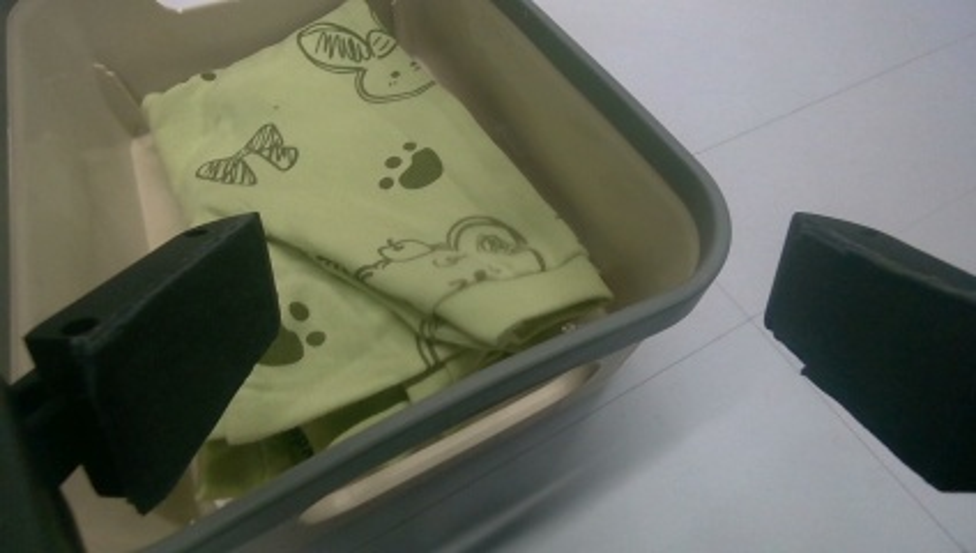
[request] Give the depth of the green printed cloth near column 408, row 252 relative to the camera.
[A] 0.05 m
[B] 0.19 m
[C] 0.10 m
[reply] B
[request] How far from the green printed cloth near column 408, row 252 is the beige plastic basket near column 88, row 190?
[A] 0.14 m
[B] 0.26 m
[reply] A
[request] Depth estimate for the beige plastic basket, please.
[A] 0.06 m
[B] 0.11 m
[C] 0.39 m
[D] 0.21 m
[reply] D
